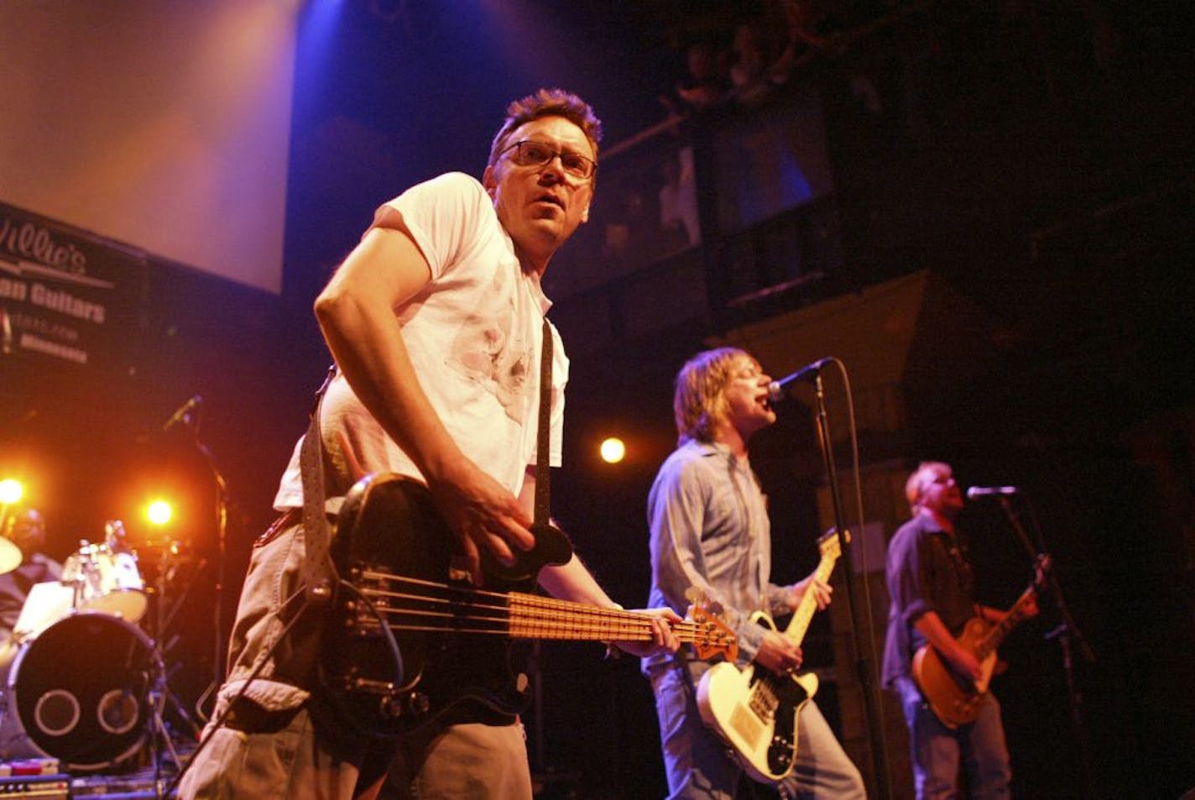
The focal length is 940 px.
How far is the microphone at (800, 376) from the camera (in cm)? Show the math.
Edge pixels: (768, 392), (831, 362)
Physical size parallel to the image plane: about 32.4 cm
Size in pixels = sqrt((831 - 768)^2 + (392 - 362)^2) = 70 px
Depth = focal length * physical size / size in pixels = 940 * 32.4 / 70 = 435.1 cm
